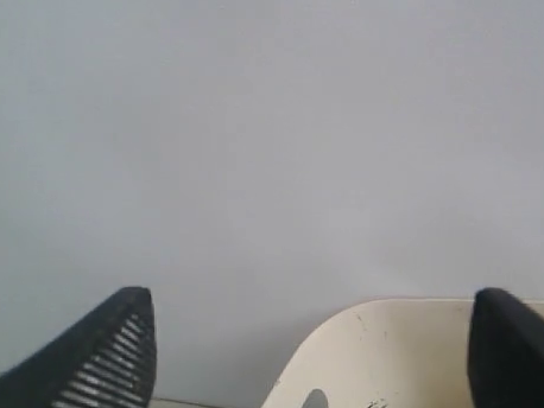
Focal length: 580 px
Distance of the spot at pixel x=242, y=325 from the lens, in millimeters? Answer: 488 millimeters
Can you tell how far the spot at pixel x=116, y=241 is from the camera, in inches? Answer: 19.6 inches
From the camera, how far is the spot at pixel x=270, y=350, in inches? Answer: 19.3 inches
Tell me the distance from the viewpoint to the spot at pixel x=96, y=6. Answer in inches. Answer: 13.9 inches
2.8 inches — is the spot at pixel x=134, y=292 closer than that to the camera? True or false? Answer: false
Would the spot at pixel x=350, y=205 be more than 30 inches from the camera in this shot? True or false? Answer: false
